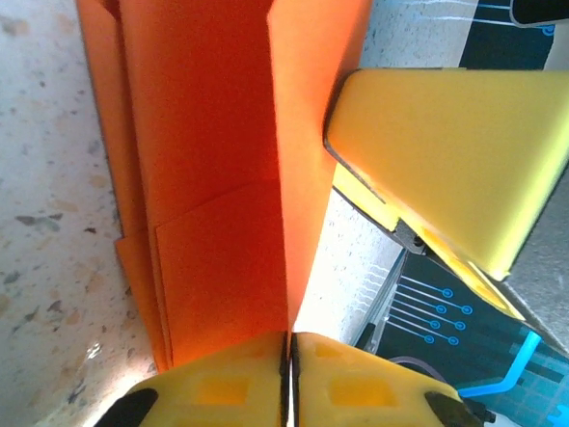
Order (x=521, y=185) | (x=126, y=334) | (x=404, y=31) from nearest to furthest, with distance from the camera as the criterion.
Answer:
(x=521, y=185) < (x=126, y=334) < (x=404, y=31)

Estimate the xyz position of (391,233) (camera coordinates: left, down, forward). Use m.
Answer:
(-0.039, 0.007, 0.136)

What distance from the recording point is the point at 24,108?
0.050 meters

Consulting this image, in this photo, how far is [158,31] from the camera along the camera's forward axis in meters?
0.062

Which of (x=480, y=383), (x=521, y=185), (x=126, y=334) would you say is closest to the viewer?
(x=521, y=185)

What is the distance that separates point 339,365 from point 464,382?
771 millimetres

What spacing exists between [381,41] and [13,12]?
15.9 centimetres

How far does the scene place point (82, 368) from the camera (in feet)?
0.241

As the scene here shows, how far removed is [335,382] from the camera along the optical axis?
6.8 centimetres

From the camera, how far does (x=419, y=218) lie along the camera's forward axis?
0.064 m

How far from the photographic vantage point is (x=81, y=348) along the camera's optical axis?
2.83 inches

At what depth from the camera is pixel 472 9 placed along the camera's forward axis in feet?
1.404

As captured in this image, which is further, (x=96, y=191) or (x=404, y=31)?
(x=404, y=31)

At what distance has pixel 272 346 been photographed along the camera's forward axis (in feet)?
0.260

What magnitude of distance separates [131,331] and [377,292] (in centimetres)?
42.1

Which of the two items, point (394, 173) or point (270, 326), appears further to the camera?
point (270, 326)

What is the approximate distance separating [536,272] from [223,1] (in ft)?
0.243

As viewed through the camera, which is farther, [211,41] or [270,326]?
[270,326]

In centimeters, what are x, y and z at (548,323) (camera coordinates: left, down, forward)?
(-4.9, 2.0, 6.9)

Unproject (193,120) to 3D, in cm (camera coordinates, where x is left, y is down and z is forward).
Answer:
(1.8, -1.9, 7.5)

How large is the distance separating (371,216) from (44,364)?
99 millimetres

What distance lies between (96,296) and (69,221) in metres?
0.018

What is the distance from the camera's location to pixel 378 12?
0.157 meters
